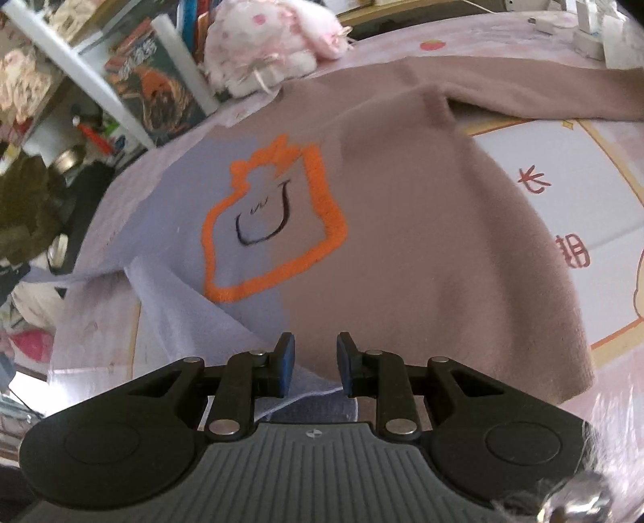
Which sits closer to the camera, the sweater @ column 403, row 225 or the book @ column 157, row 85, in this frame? The sweater.
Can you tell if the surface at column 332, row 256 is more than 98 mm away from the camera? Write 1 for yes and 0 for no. 1
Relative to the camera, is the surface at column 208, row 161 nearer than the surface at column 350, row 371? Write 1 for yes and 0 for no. 0
